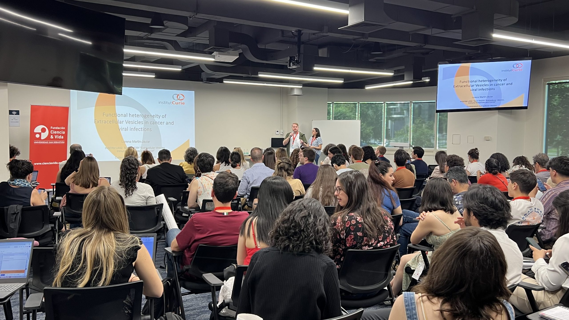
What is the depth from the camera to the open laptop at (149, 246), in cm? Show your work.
Edge pixels: (153, 233), (154, 261)
Real size across the view ~ 18.1 cm
Size in the image = sqrt((154 - 153)**2 + (261 - 233)**2) = 28 px
Focal length ~ 410 px
Distance from the camera = focal length * real size / size in the image = 410 * 18.1 / 28 = 265.0 cm
